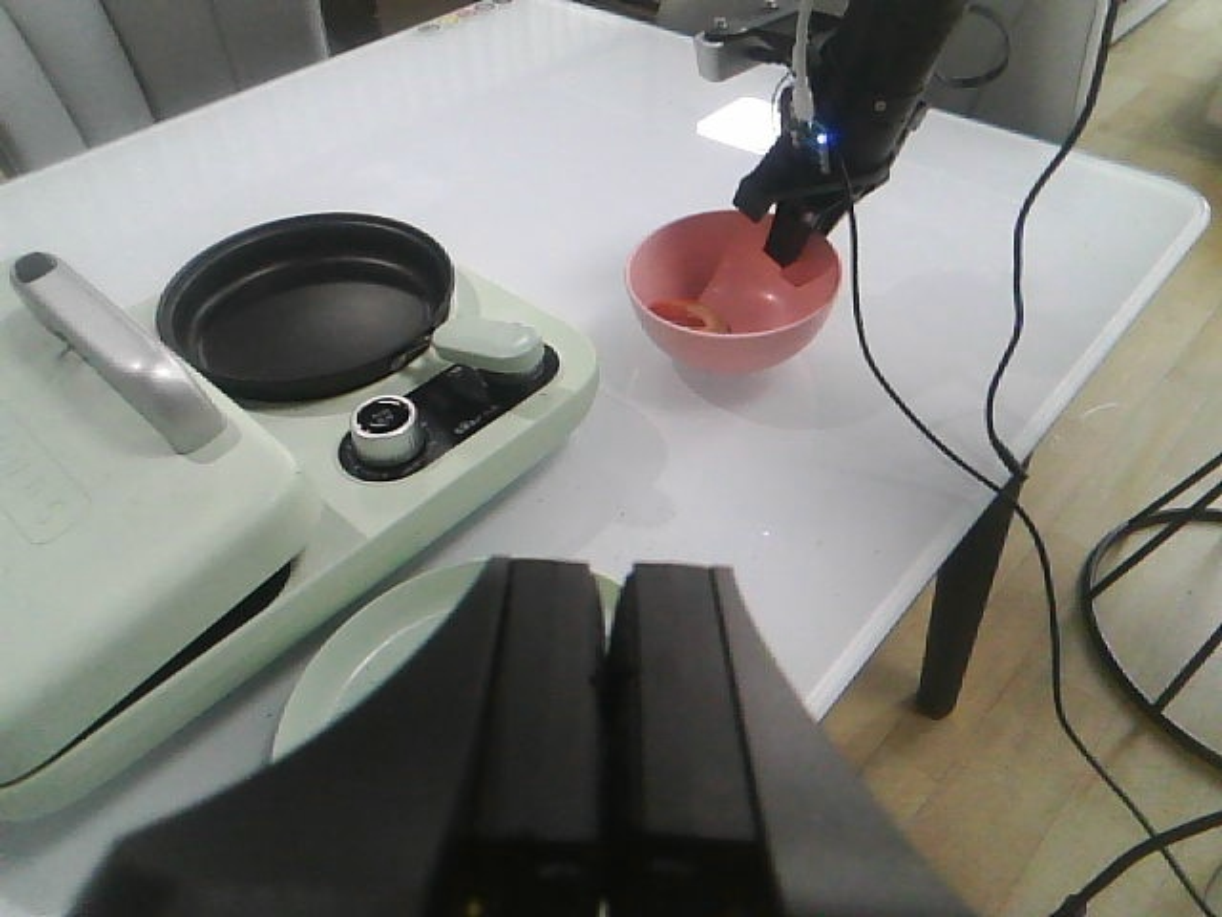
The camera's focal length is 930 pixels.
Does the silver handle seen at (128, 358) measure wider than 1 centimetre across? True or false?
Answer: True
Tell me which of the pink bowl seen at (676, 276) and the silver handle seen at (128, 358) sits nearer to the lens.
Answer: silver handle
